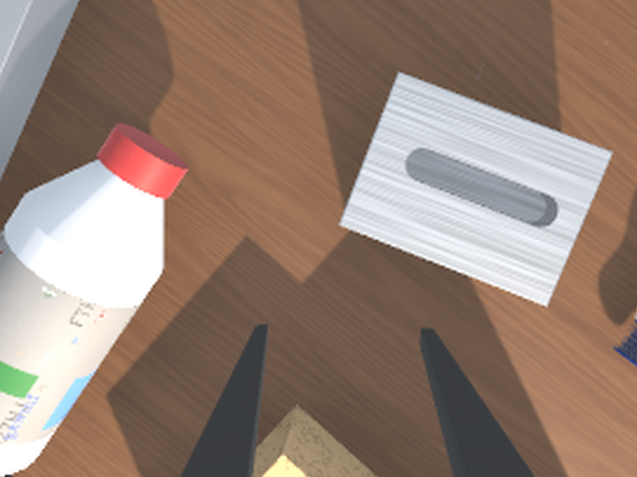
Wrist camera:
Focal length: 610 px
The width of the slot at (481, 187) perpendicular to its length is 1 centimetre.
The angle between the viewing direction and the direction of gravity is 9°.
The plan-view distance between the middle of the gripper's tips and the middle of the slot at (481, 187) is 5 centimetres.
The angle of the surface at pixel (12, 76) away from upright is 1°.
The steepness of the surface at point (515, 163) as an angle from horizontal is 1°.
